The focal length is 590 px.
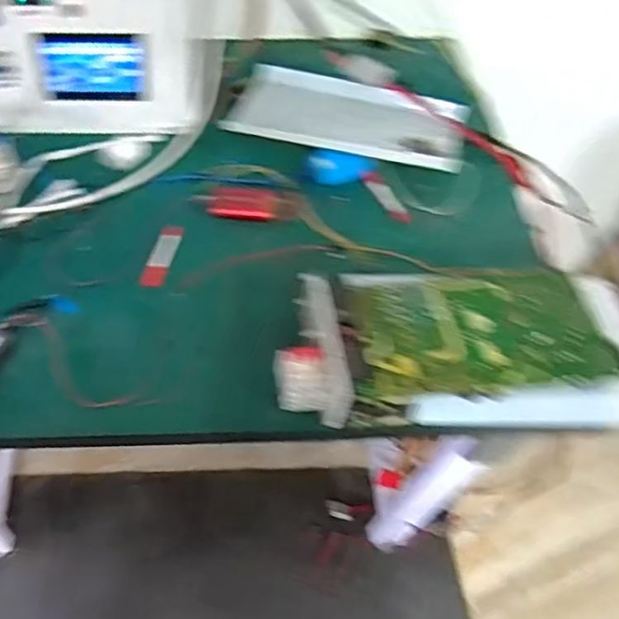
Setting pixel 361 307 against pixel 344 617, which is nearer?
pixel 361 307

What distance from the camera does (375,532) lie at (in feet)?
4.711

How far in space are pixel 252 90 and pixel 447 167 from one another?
432 millimetres

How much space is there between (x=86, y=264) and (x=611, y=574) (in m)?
1.485

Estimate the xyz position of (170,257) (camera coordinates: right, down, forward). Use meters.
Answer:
(-0.247, -0.080, 1.006)

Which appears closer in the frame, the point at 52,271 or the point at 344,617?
the point at 52,271

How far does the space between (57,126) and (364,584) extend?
1.279m

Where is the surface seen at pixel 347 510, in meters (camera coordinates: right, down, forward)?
(0.093, 0.567, 1.591)

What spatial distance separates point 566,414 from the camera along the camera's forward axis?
0.894m

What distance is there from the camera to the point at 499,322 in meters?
0.905

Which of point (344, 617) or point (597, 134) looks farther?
point (597, 134)

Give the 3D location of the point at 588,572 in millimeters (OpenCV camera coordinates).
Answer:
(696, 690, 1557)

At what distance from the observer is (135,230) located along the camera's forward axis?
1.027 metres

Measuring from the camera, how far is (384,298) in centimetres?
90.8

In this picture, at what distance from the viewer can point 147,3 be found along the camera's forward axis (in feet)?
3.411

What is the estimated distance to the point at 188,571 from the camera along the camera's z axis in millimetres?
1425

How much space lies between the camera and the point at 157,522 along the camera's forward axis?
1486mm

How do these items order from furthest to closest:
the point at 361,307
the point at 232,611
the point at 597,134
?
the point at 597,134
the point at 232,611
the point at 361,307

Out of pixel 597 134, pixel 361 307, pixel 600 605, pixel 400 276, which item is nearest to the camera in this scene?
pixel 361 307

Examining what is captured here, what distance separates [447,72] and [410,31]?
0.151 metres

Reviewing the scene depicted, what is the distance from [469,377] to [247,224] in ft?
1.544

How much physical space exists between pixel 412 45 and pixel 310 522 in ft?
3.799

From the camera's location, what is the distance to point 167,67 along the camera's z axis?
1.131m
